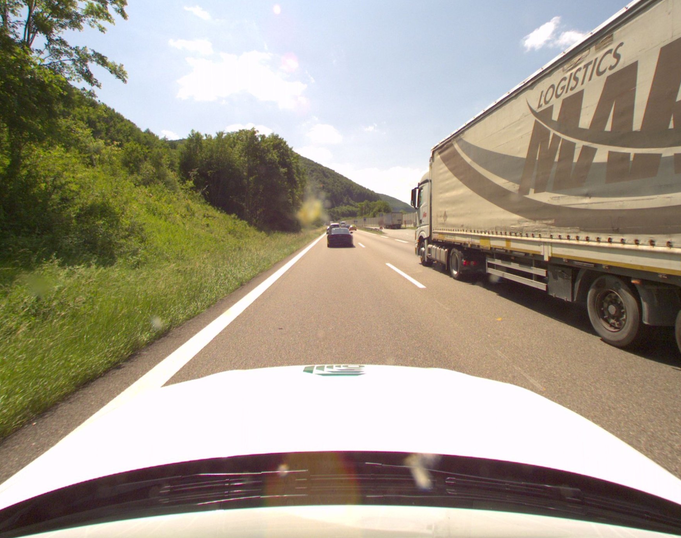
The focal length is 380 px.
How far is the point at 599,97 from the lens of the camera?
15.5 ft

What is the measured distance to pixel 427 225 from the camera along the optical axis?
13.4 metres

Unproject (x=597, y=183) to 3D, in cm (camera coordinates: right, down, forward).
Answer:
(328, -108, 485)

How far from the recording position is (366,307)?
23.5ft

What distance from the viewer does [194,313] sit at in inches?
265

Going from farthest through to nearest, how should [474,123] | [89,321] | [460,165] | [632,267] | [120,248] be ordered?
[120,248], [460,165], [474,123], [89,321], [632,267]

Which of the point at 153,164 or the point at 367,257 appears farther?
the point at 153,164

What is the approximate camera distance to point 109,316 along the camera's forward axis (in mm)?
5201

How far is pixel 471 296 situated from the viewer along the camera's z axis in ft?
26.9

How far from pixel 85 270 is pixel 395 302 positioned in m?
7.10

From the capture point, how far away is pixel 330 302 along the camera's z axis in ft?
25.2

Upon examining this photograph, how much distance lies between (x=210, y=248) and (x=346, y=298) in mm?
11645

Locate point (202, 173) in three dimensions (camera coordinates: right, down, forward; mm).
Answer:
(-18557, -12556, 48549)

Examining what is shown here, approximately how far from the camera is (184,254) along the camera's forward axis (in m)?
14.1

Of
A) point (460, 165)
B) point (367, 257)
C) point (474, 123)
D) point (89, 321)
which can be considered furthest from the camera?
point (367, 257)

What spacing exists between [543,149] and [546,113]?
56 cm

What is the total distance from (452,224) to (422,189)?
422 cm

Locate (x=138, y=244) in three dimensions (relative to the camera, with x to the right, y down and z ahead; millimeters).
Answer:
(-6602, -800, 12058)

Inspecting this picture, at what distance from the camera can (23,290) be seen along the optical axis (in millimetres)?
6513

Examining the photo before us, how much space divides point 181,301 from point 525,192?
630 cm

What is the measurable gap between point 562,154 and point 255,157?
43574 mm

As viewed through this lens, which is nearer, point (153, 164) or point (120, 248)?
point (120, 248)
